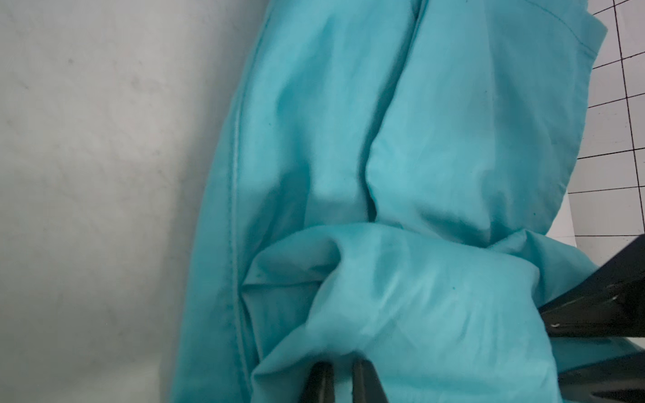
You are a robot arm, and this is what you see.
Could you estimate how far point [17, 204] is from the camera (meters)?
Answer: 0.066 m
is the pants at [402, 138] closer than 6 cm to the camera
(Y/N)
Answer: N
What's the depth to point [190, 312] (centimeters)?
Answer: 8.6 cm
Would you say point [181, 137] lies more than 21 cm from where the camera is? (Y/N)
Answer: N
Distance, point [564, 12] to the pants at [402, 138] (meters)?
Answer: 0.198 m
